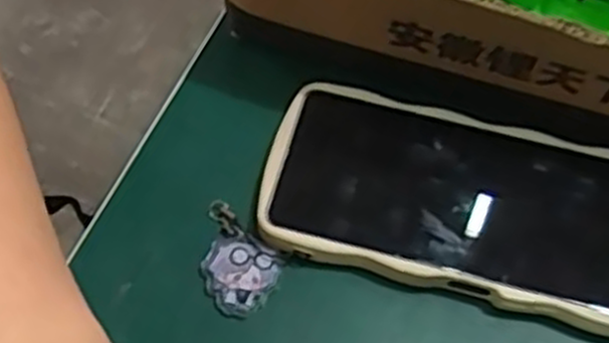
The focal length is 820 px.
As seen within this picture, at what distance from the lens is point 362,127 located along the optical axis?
14.06 inches

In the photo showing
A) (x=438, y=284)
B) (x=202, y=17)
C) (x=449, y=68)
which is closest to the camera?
(x=438, y=284)

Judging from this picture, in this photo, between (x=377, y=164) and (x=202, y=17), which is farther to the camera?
(x=202, y=17)

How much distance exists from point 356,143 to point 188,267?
0.292 ft

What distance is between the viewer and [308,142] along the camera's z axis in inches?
13.81

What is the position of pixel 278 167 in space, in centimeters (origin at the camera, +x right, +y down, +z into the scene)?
(-1.1, -0.2, 34.5)

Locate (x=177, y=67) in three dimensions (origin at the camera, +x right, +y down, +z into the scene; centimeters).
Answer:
(-20.4, -16.6, 131.3)

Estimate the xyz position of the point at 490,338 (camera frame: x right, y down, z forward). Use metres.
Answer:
(0.072, 0.065, 0.315)

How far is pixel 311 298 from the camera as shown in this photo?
320mm

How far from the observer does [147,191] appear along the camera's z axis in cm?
34.1

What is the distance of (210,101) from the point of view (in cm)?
37.2

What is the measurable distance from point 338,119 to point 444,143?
47 mm

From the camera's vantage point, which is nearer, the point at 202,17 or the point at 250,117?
the point at 250,117

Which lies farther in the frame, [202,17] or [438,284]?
[202,17]

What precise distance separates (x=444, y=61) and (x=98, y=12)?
113.1 cm

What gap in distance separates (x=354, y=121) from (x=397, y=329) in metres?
0.095

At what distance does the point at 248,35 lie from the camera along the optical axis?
383 millimetres

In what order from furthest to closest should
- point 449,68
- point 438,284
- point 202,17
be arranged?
point 202,17
point 449,68
point 438,284

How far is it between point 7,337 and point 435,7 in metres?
0.204

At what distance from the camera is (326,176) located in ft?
1.119

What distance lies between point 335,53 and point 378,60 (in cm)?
2.0

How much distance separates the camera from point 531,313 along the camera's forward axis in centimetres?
31.6

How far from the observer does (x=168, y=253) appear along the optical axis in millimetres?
329
